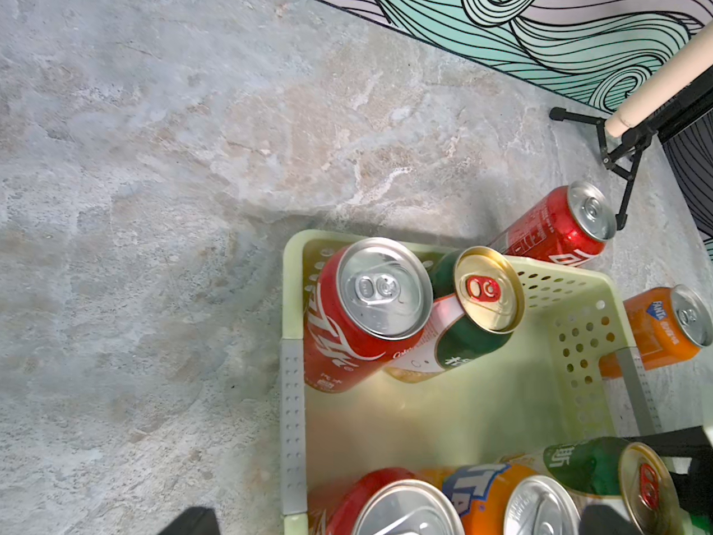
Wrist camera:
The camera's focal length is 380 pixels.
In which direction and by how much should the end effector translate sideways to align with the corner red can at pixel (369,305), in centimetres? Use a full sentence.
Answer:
The left/right gap between the gripper fingers and the corner red can at pixel (369,305) measures 1.4 cm left.
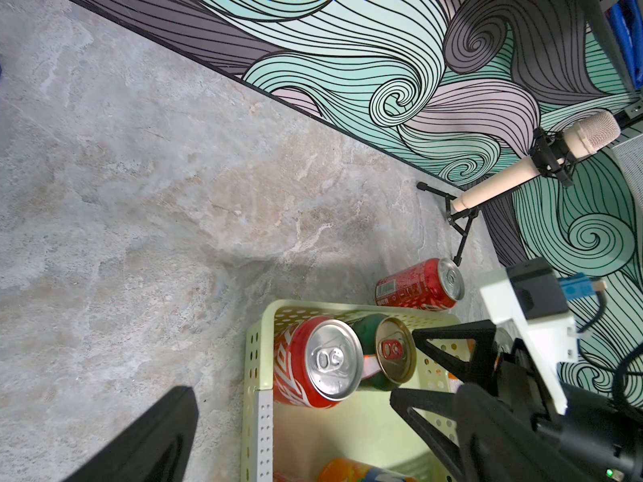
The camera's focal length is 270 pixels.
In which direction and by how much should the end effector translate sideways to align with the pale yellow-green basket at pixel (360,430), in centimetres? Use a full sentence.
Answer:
The left/right gap between the gripper fingers and the pale yellow-green basket at pixel (360,430) measures 4.3 cm right.
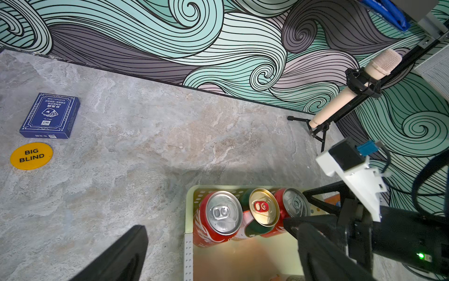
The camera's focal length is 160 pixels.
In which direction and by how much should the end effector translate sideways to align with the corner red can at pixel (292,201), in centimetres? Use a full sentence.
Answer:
The left/right gap between the gripper fingers and the corner red can at pixel (292,201) measures 11.9 cm right.
